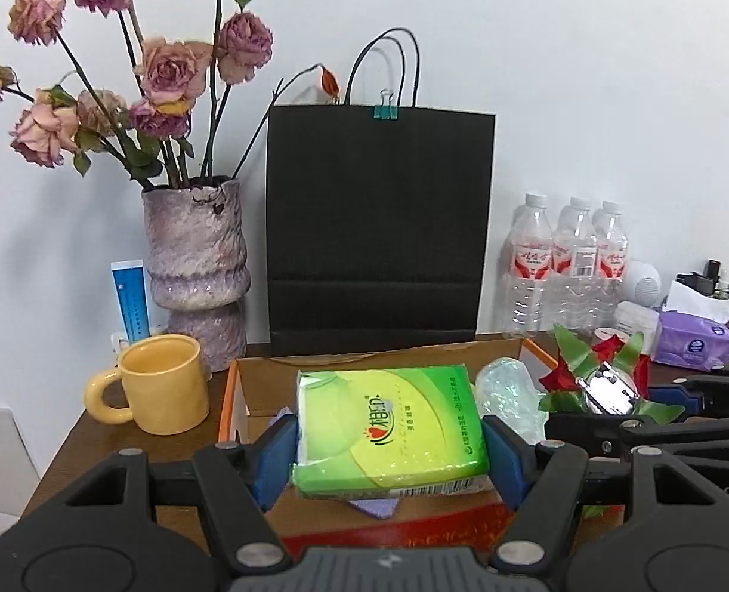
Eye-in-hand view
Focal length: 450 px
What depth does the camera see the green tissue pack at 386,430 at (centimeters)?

14.4 cm

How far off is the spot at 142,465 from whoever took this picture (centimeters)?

8.6 cm

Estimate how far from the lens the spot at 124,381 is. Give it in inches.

16.2 in

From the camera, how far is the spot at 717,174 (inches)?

25.2 in

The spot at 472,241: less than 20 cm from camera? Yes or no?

No

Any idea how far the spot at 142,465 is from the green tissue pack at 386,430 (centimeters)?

8.2 cm

